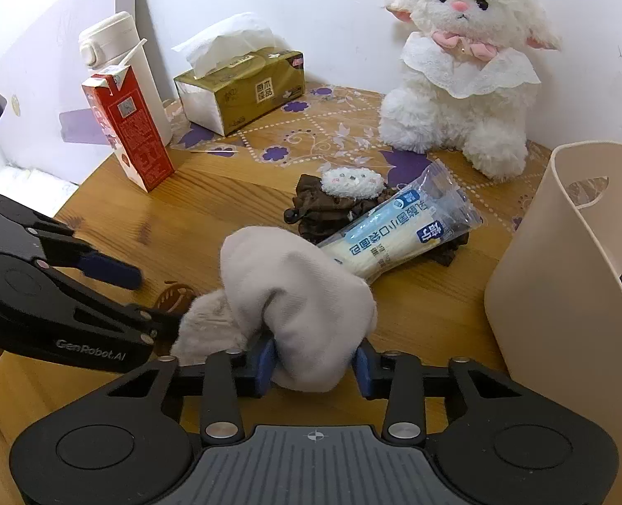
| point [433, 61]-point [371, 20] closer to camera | point [433, 61] |
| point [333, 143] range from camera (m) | 0.30 |
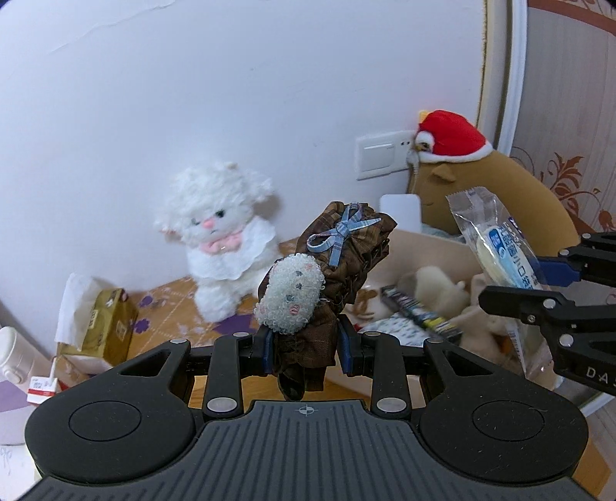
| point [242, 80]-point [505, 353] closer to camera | point [505, 353] |
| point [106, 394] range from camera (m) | 0.06 |
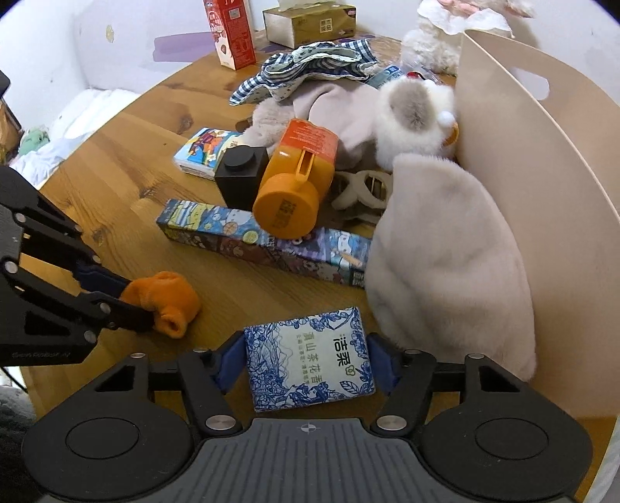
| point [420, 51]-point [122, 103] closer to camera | point [420, 51] |
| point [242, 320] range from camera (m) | 0.17 |
